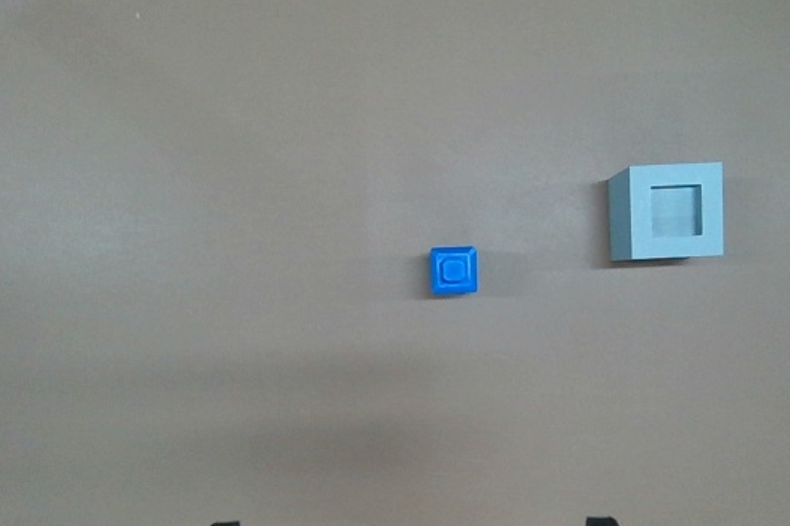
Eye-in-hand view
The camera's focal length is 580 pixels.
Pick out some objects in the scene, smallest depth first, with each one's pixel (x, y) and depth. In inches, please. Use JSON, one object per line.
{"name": "small blue cube", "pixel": [655, 212], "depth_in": 22.4}
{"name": "small blue cube", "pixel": [453, 268], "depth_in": 22.6}

